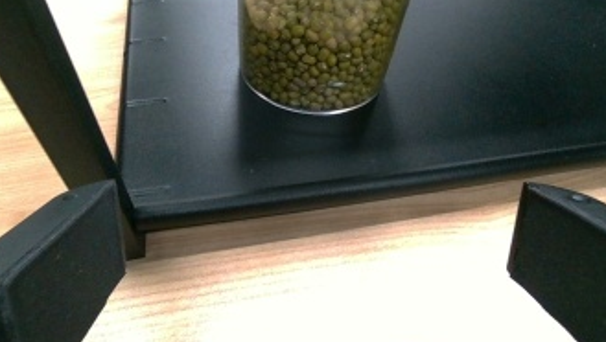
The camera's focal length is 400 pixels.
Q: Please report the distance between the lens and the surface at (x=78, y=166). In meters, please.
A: about 0.082 m
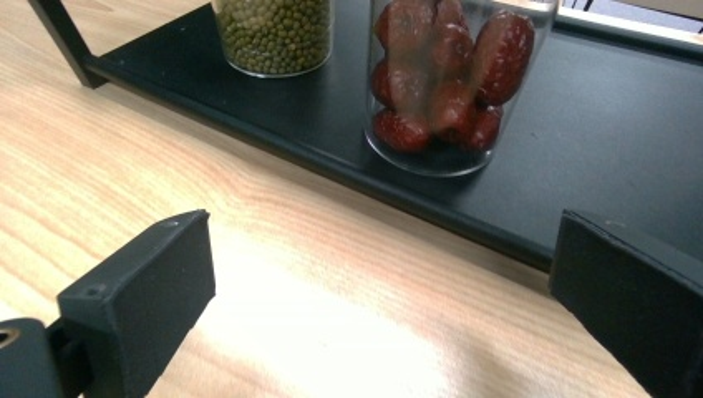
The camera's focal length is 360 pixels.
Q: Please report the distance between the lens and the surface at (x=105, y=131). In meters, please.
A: about 0.180 m
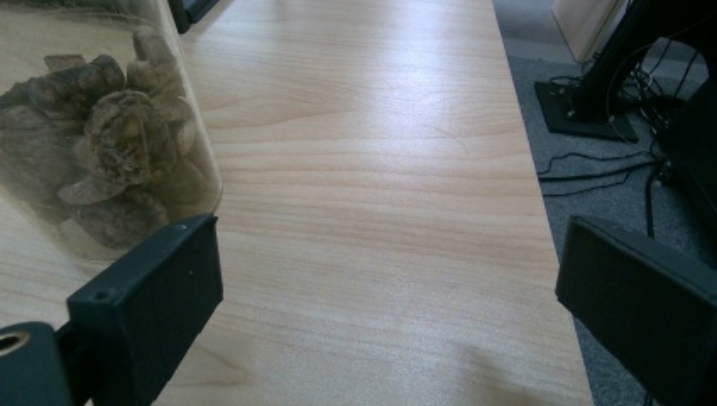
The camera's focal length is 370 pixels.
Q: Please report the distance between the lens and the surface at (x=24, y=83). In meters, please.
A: about 0.087 m
